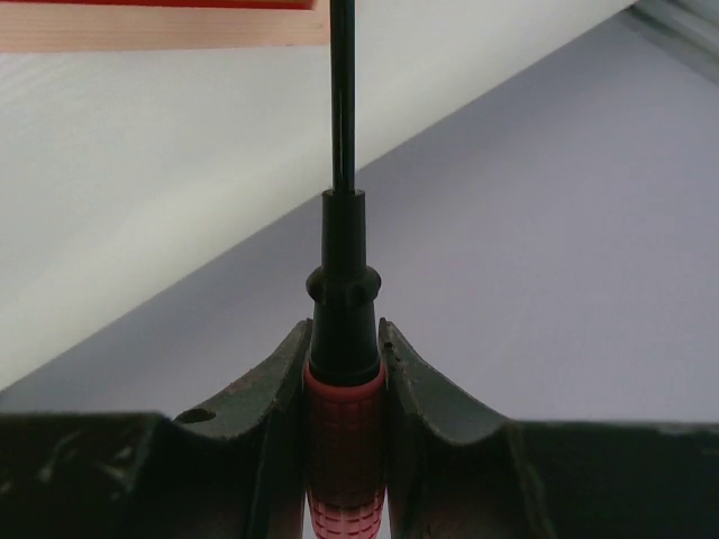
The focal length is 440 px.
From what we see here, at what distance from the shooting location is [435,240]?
0.359 m

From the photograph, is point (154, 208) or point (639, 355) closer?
point (154, 208)

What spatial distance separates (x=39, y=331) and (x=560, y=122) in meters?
0.430

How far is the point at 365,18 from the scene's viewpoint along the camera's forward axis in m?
0.231

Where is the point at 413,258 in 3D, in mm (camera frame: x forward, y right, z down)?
(356, 44, -12)

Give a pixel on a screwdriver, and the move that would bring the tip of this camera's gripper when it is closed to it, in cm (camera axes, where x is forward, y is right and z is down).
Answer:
[340,462], offset (-4.7, -0.1, 2.4)

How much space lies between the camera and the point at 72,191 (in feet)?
0.704

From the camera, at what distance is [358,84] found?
0.265 m

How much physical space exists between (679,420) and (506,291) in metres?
0.137

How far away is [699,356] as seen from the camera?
296mm

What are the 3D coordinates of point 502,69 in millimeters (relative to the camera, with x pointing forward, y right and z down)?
(333, 109, -156)

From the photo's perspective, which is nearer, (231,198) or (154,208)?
(154,208)

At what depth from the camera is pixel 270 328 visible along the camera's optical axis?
352 mm

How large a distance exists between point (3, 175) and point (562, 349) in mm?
338

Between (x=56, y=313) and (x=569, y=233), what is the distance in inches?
14.44

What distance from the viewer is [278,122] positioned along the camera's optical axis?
0.831 feet

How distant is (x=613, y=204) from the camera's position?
1.143 feet

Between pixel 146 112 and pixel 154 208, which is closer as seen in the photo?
pixel 146 112
